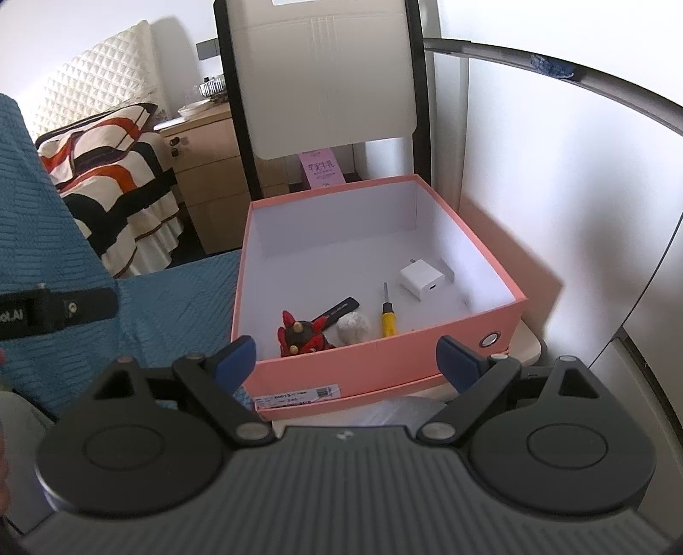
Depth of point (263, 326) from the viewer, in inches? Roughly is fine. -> 17 in.
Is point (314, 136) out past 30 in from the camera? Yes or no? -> No.
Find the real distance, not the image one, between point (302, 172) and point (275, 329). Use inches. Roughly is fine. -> 42 in.
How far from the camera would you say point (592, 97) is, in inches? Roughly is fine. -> 8 in.
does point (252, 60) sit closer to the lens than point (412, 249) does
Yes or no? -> Yes.
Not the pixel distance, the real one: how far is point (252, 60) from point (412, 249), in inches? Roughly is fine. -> 17 in.
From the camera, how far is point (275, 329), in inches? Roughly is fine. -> 17 in.
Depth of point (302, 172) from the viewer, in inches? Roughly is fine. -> 54 in.
